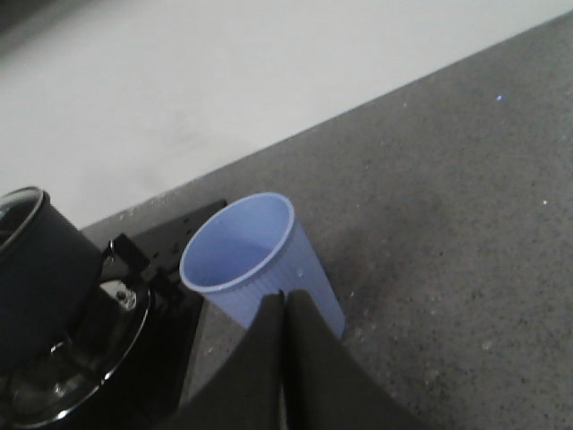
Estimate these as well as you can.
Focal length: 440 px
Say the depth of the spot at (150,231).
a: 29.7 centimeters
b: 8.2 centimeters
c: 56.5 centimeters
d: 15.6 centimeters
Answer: c
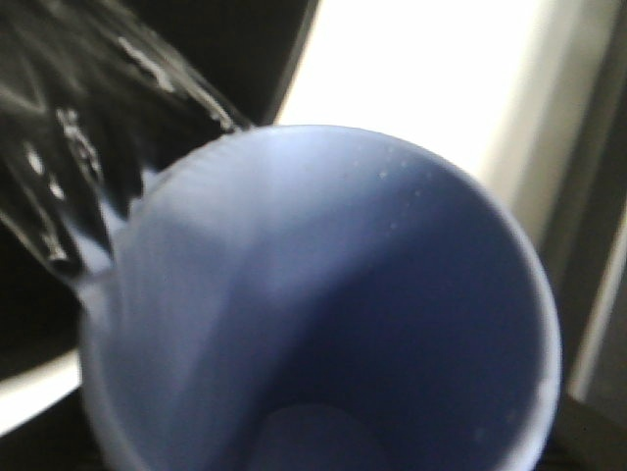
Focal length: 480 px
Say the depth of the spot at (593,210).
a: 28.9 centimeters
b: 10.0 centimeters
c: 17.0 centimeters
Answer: a
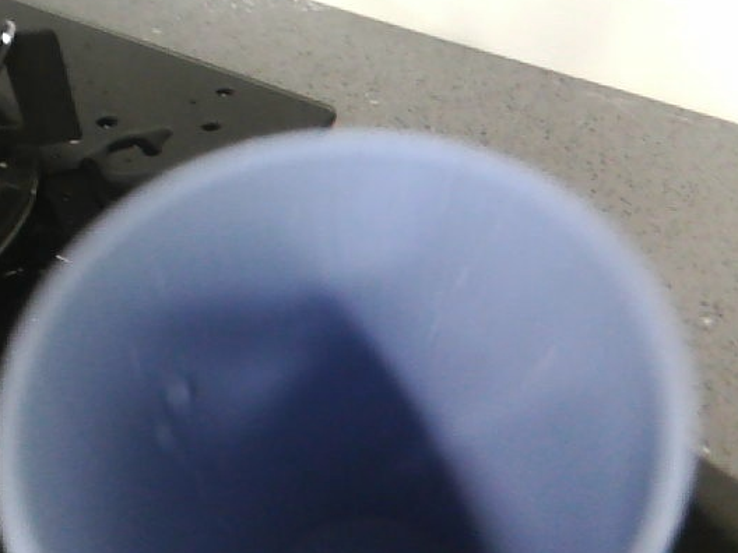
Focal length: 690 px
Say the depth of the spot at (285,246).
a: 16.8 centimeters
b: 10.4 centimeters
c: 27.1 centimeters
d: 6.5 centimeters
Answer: b
